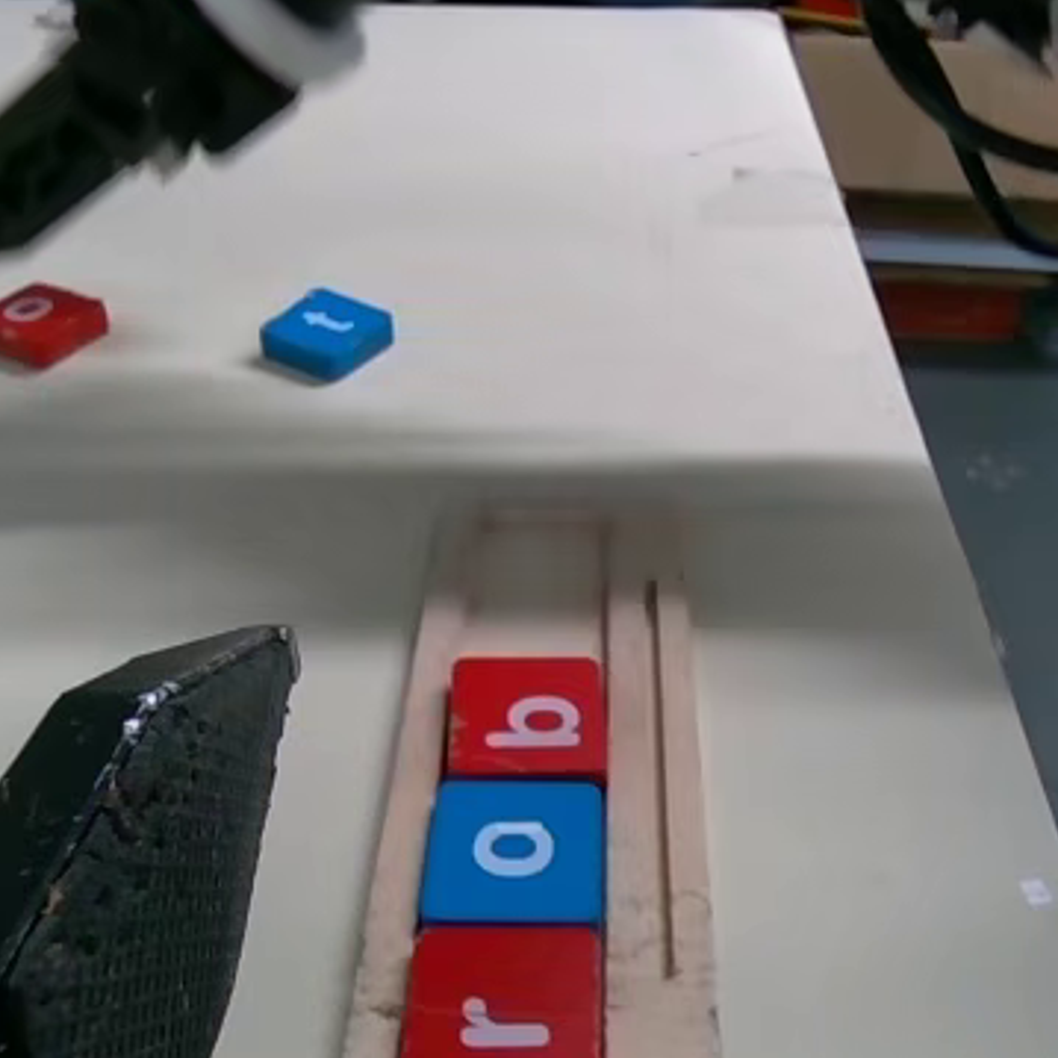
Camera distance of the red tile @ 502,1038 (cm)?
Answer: Approx. 18.1 centimeters
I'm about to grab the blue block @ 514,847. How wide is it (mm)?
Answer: Approx. 31 millimeters
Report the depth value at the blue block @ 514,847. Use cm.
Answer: Approx. 20.9 centimeters
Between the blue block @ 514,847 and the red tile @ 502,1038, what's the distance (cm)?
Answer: Approx. 3.7 centimeters
